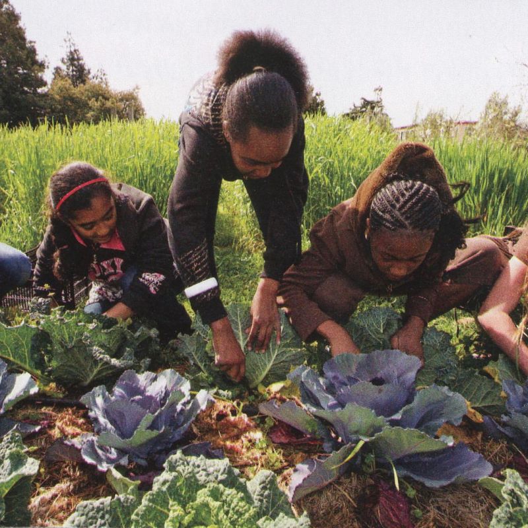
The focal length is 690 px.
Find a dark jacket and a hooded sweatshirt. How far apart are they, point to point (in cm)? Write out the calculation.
Dark jacket: at (206, 191), depth ≈ 146.9 cm
Hooded sweatshirt: at (356, 249), depth ≈ 161.2 cm
Gap in the image plane ≈ 35.7 cm
Depth gap = 161.2 - 146.9 = 14.3 cm
Total distance = √(gap in the image plane² + depth gap²) = √(35.7² + 14.3²) = 38.5 cm
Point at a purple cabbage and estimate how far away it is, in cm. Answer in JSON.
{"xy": [377, 421], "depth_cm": 118.4}
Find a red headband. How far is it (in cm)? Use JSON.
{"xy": [76, 189], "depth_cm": 167.5}
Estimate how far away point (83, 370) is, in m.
1.439
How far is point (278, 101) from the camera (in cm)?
129.1
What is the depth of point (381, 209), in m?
1.468
